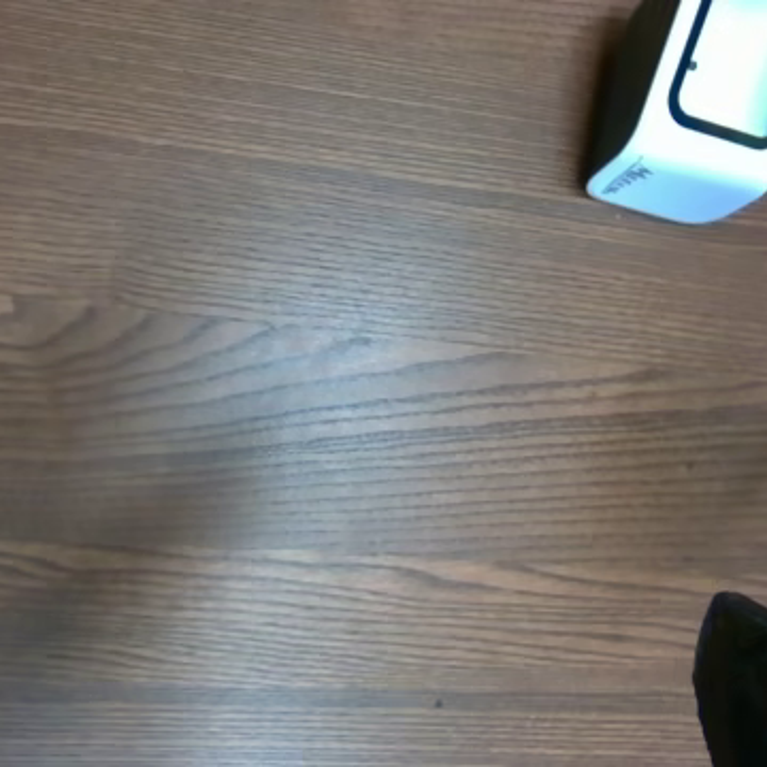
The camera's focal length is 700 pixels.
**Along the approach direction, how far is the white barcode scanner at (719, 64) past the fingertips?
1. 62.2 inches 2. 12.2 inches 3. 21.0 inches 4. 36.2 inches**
2

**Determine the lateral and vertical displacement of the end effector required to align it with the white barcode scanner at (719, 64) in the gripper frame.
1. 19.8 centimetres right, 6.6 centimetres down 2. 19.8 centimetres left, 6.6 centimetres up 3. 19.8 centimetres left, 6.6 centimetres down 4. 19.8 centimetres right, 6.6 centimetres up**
4

